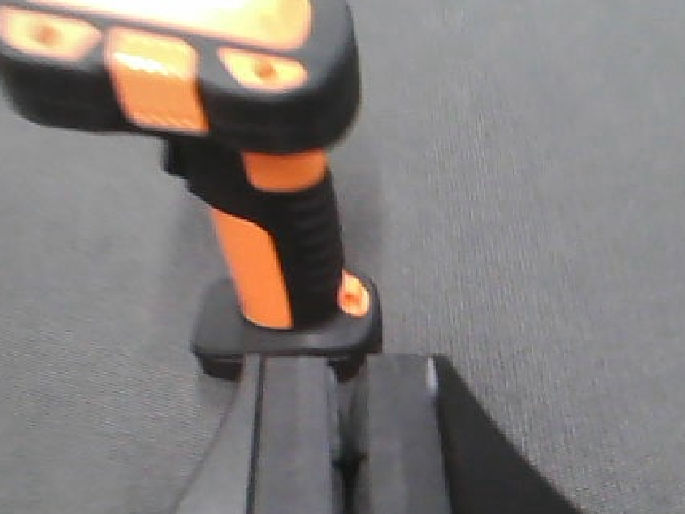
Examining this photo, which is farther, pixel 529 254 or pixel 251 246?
pixel 529 254

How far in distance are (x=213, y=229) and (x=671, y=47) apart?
11.06 inches

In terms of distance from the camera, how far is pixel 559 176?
39.6 cm

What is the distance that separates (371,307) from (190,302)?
0.10 metres

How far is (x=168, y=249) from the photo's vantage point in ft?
1.30

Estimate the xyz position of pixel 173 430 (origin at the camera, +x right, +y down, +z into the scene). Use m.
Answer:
(-0.069, 0.070, 0.329)

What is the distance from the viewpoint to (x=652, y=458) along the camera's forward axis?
0.30 m

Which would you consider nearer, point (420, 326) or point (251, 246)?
point (251, 246)

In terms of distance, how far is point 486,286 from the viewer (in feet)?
1.17

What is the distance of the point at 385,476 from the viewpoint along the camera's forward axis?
0.306ft

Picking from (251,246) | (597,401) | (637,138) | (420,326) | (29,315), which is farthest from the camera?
(637,138)

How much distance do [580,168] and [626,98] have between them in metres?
0.06

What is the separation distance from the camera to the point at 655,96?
0.42 meters

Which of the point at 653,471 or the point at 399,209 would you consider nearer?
the point at 653,471

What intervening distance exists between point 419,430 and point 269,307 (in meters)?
0.21

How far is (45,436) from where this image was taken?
0.34 metres

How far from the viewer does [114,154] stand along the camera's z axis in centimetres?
45.1

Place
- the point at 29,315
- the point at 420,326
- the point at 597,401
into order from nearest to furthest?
the point at 597,401
the point at 420,326
the point at 29,315

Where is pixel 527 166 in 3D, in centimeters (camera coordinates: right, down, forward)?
(9.5, -4.6, 40.3)

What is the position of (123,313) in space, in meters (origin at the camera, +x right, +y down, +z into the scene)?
(-0.102, 0.026, 0.373)

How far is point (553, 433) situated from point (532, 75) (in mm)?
225

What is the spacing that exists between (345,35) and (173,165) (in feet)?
0.25

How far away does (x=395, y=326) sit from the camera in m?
0.35
